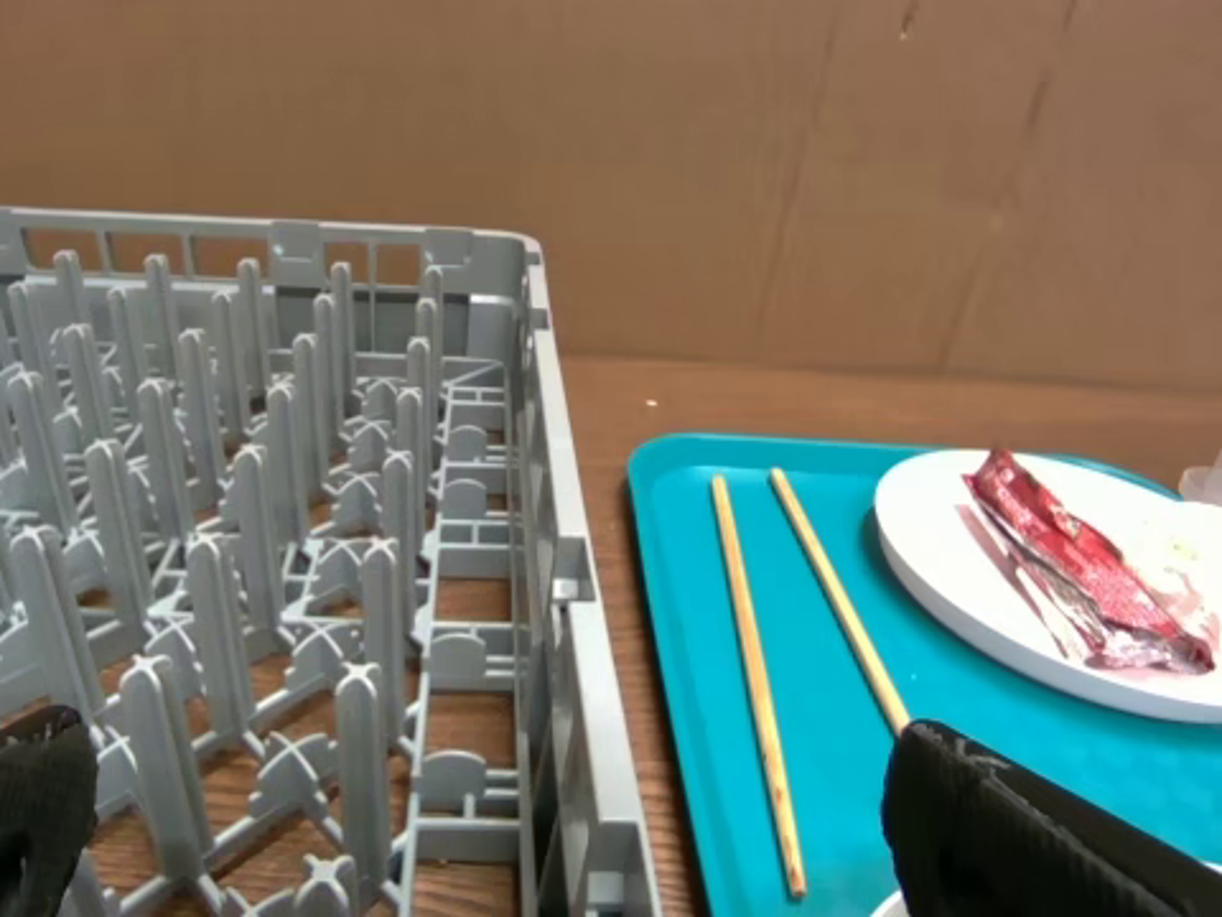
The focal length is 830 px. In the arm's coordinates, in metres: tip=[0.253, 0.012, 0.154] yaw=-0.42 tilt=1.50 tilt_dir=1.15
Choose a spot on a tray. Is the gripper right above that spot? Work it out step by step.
Tray: at (1195, 780)
Where the gripper would land: below the image
Gap right in the image: about 0.269 m
Gap up in the image: about 0.136 m
Image right, in the arm's axes = (cos(yaw), sin(yaw)) = (cos(-0.42), sin(-0.42)) = (0.913, -0.408)
Image up, in the arm's axes = (-sin(yaw), cos(yaw)) = (0.408, 0.913)
Move = gap right * image right + gap up * image up = 0.269 * (0.913, -0.408) + 0.136 * (0.408, 0.913) = (0.301, 0.014) m
Goal = tip + move = (0.253, 0.012) + (0.301, 0.014) = (0.554, 0.026) m
Length of the move = sqrt(0.301^2 + 0.014^2) = 0.301 m
Lined up (within 0.02 m)? 0.301 >= 0.02, so no
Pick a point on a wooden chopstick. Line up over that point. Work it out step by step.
Wooden chopstick: at (765, 722)
Where the gripper would land: below the image
Gap right in the image: about 0.113 m
Gap up in the image: about 0.152 m
Image right, in the arm's axes = (cos(yaw), sin(yaw)) = (cos(-0.42), sin(-0.42)) = (0.913, -0.408)
Image up, in the arm's axes = (-sin(yaw), cos(yaw)) = (0.408, 0.913)
Move = gap right * image right + gap up * image up = 0.113 * (0.913, -0.408) + 0.152 * (0.408, 0.913) = (0.165, 0.093) m
Goal = tip + move = (0.253, 0.012) + (0.165, 0.093) = (0.418, 0.105) m
Length of the move = sqrt(0.165^2 + 0.093^2) = 0.189 m
Lined up to begin with (within 0.02 m)? 0.189 >= 0.02, so no
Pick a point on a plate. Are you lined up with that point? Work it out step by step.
Plate: at (945, 556)
Where the gripper would land: below the image
Gap right in the image: about 0.232 m
Gap up in the image: about 0.259 m
Image right, in the arm's axes = (cos(yaw), sin(yaw)) = (cos(-0.42), sin(-0.42)) = (0.913, -0.408)
Image up, in the arm's axes = (-sin(yaw), cos(yaw)) = (0.408, 0.913)
Move = gap right * image right + gap up * image up = 0.232 * (0.913, -0.408) + 0.259 * (0.408, 0.913) = (0.317, 0.142) m
Goal = tip + move = (0.253, 0.012) + (0.317, 0.142) = (0.570, 0.154) m
Length of the move = sqrt(0.317^2 + 0.142^2) = 0.347 m
Lined up (within 0.02 m)? 0.347 >= 0.02, so no
